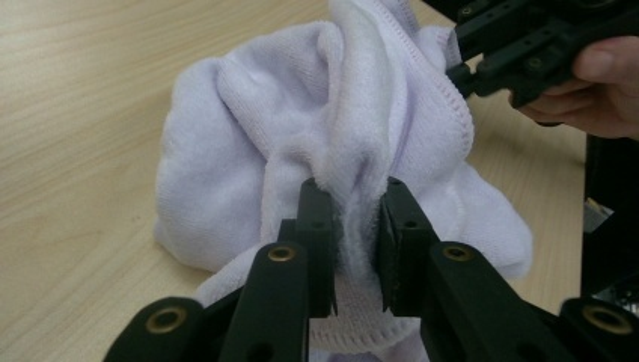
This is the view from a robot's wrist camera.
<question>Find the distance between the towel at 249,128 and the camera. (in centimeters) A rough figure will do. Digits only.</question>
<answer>14</answer>
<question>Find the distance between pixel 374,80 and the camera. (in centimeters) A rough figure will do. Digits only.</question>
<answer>10</answer>
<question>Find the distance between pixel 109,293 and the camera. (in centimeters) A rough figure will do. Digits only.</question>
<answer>13</answer>
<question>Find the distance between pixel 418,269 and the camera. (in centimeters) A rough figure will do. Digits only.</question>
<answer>8</answer>
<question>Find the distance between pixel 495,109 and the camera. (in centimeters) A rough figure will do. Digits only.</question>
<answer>32</answer>
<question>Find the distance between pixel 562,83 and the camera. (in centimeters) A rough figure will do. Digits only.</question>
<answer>19</answer>
